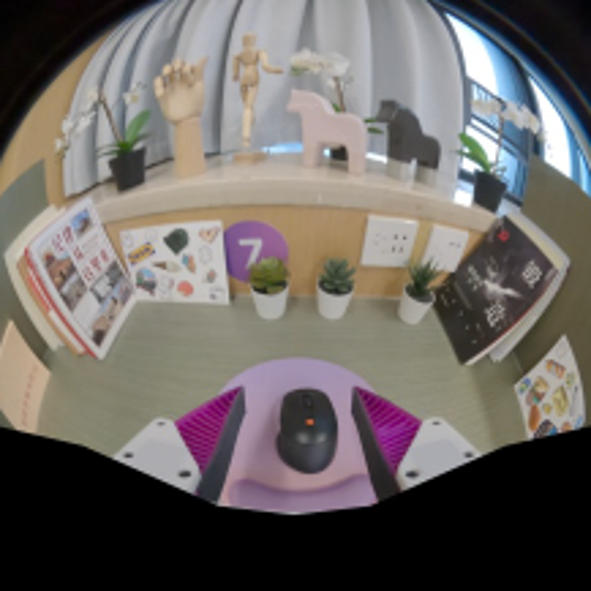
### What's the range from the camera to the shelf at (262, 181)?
12in

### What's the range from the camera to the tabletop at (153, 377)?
12in

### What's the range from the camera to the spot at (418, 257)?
15in

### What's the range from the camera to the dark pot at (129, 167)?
12in

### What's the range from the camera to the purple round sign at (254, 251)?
15in

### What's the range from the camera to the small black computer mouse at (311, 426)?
8in

